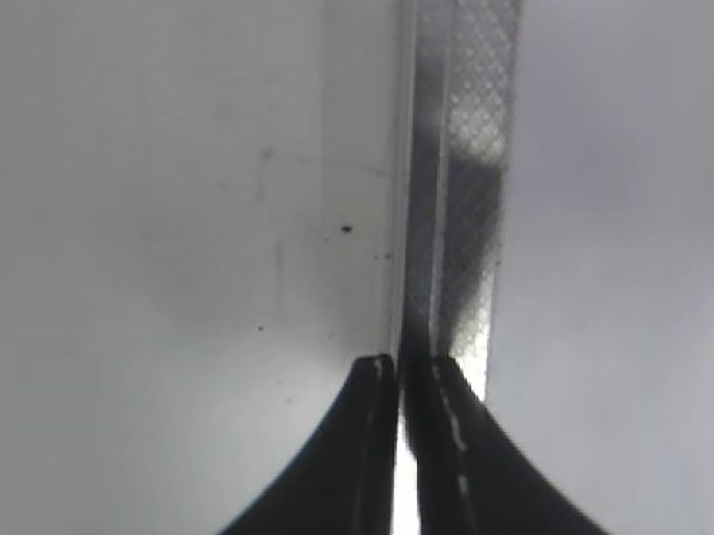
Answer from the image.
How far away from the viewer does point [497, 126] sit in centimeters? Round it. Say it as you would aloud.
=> ten centimetres
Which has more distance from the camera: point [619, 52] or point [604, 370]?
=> point [604, 370]
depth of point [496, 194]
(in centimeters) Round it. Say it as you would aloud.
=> eleven centimetres
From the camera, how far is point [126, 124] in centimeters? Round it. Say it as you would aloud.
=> twelve centimetres
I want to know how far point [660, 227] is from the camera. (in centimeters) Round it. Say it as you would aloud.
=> eleven centimetres
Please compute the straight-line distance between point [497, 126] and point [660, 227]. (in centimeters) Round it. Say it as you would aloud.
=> three centimetres
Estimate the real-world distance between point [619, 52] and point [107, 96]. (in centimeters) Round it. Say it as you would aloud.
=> eight centimetres
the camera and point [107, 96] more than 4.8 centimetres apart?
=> yes
